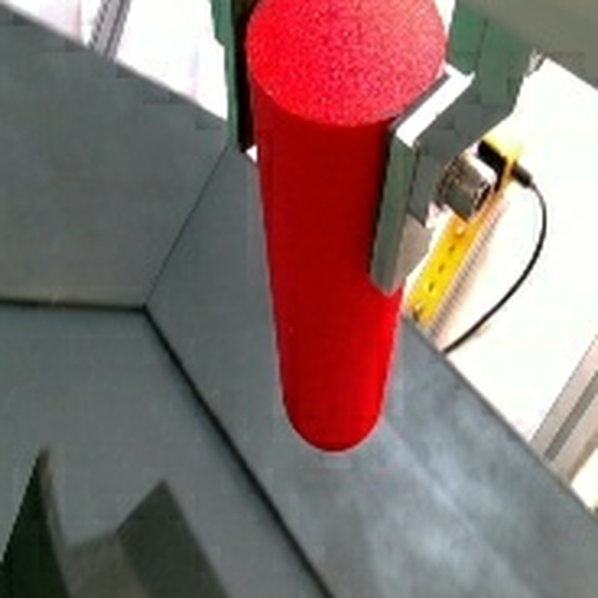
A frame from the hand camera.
<question>Is the camera closer to the point at (232, 193) than to the point at (550, 349)? Format: JSON</question>
<answer>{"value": false}</answer>
<question>Is the camera closer to the point at (121, 586) than to the point at (102, 212)? Format: JSON</question>
<answer>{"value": true}</answer>
<question>Is the camera closer to the point at (349, 82) than to the point at (511, 183)? Format: JSON</question>
<answer>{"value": true}</answer>
